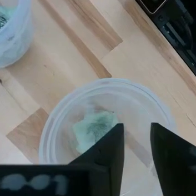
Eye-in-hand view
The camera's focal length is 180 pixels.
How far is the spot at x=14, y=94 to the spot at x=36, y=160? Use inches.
3.0 in
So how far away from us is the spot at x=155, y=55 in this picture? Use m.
0.241 m
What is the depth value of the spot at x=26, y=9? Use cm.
13.8 cm
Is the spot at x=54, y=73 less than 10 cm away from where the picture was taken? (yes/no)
no
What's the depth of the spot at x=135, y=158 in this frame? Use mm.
221 mm
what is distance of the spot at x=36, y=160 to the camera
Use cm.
20.6 cm
